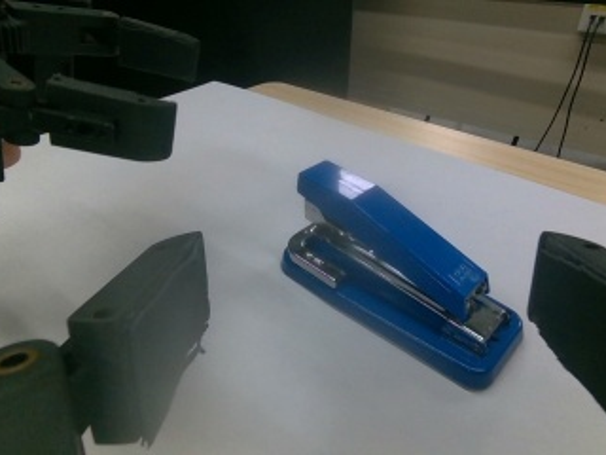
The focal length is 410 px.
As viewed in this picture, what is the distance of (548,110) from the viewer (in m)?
1.208

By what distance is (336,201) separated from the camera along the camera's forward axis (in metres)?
0.211

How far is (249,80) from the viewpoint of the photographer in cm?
98.7

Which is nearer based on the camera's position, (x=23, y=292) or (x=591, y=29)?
(x=23, y=292)

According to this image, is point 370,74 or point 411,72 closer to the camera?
point 411,72

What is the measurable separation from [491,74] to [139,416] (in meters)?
1.448

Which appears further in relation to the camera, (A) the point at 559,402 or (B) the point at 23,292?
(B) the point at 23,292

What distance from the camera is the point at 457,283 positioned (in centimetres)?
17.9

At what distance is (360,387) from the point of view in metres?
0.183

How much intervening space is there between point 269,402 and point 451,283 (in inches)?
3.77

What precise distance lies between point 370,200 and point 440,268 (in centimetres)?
4.9

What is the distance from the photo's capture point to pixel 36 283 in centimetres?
25.7

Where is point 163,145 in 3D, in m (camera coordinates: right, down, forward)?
(-0.049, -0.029, 0.149)

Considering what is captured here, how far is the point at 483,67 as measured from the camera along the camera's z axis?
1.270 meters

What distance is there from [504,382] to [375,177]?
0.630 ft

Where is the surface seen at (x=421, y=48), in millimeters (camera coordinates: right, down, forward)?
(404, -609, 1369)

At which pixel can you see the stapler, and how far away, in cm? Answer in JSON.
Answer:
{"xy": [400, 268], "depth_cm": 19.5}

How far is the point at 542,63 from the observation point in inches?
45.69
